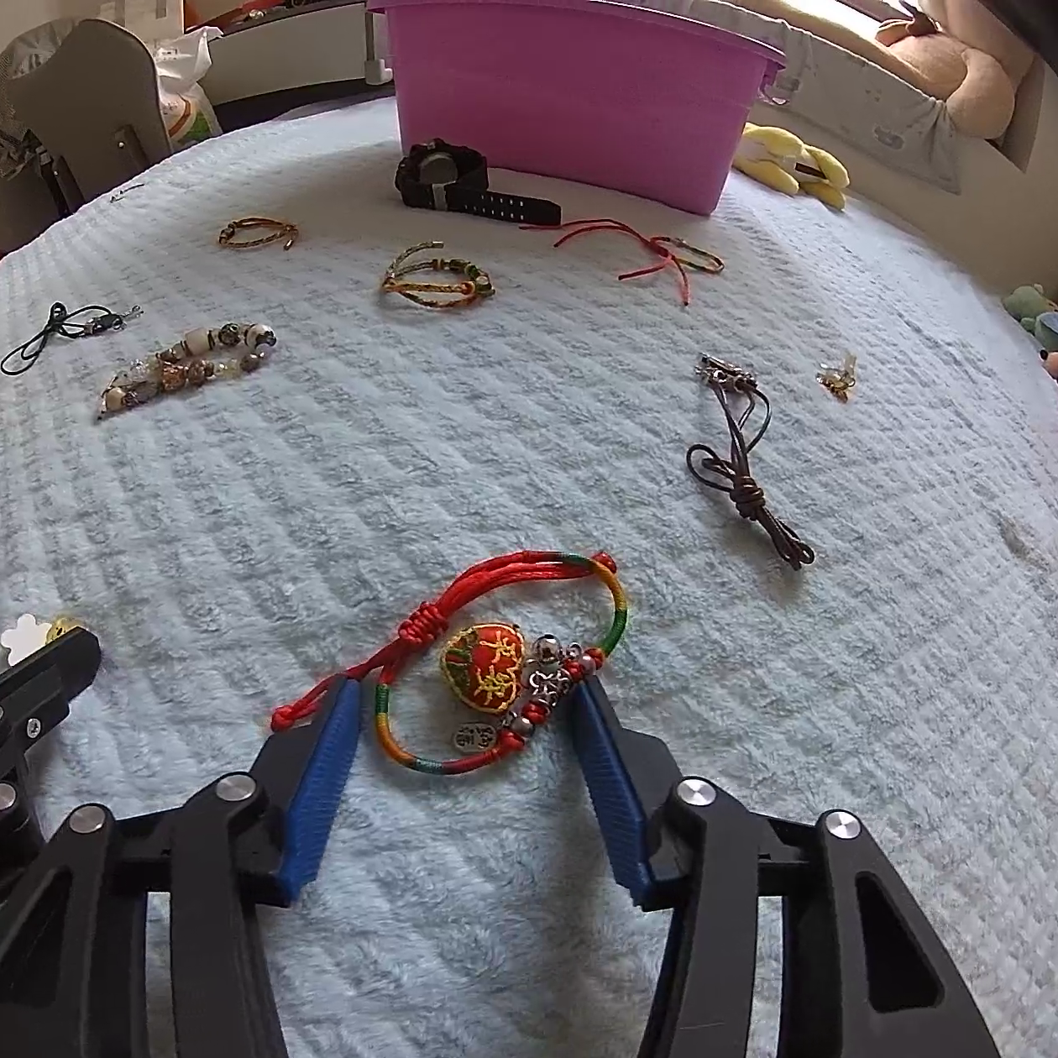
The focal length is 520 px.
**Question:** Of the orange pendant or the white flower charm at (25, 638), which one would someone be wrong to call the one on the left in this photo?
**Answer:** the orange pendant

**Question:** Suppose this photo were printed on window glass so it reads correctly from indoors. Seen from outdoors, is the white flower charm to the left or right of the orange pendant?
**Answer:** right

